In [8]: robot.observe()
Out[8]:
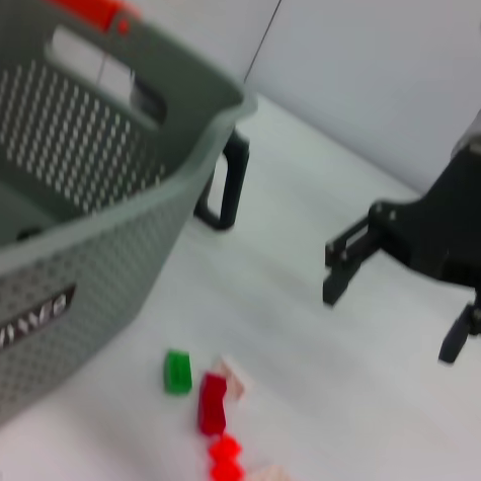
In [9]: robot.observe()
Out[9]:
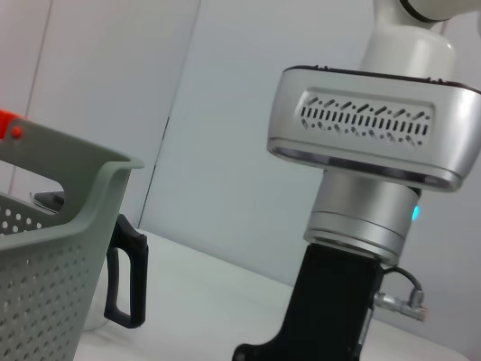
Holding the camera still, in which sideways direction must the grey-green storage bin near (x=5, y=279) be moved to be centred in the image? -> right
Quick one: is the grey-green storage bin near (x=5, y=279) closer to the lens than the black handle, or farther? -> closer
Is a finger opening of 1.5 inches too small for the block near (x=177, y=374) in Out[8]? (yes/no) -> no
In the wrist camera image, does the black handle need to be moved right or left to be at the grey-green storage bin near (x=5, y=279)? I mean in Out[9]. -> left
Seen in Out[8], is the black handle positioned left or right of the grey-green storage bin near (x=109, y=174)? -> right
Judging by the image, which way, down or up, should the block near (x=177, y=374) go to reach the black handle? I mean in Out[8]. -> up
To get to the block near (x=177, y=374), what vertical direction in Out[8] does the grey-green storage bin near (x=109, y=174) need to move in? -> down
